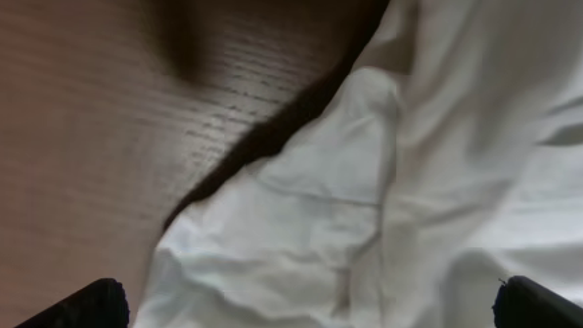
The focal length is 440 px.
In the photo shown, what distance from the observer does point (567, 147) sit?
0.132 m

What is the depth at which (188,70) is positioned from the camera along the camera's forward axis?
138mm

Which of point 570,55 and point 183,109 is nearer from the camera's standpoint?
point 570,55

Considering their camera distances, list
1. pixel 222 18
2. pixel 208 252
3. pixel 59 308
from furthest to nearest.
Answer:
pixel 208 252 > pixel 222 18 > pixel 59 308

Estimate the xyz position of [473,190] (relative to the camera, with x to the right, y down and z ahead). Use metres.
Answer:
(0.049, 0.007, 0.116)

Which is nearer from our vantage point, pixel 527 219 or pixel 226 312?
pixel 527 219

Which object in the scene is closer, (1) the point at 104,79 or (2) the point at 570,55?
(2) the point at 570,55

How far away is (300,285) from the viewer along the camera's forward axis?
16.5 centimetres

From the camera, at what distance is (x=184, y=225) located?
158 millimetres

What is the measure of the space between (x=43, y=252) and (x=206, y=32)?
107mm

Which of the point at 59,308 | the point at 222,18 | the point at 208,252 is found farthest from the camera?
the point at 208,252

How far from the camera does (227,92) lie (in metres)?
0.141

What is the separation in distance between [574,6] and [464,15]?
2.4 centimetres

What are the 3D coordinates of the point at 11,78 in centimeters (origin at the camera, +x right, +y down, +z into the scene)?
(-8.7, -2.7, 13.9)

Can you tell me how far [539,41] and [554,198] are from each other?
2.53 inches

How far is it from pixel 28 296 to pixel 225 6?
0.141 meters

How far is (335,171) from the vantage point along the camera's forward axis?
138mm

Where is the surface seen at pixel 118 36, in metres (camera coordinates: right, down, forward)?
(-0.052, -0.039, 0.133)

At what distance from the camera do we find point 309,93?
0.142 m

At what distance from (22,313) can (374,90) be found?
168 millimetres

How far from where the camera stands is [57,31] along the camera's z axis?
13.2cm

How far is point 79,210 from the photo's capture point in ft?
0.531

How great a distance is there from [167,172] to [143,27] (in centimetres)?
5.0
